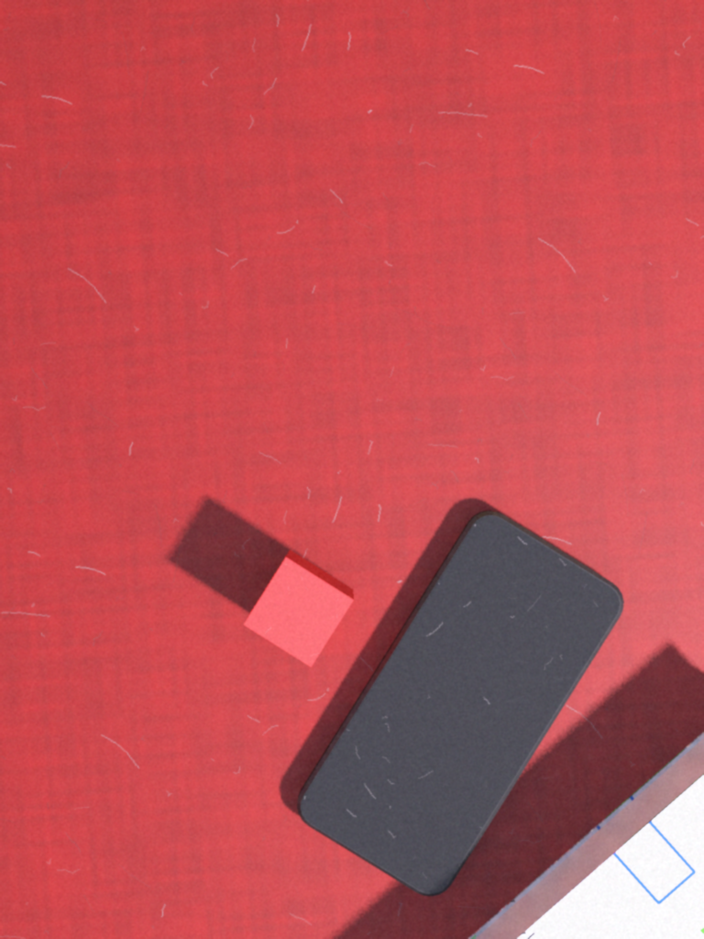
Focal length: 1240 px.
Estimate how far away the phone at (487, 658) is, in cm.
48.0
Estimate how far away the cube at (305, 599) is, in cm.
47.0
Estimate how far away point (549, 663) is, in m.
0.479
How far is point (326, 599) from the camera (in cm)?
45.7
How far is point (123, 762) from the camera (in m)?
0.488
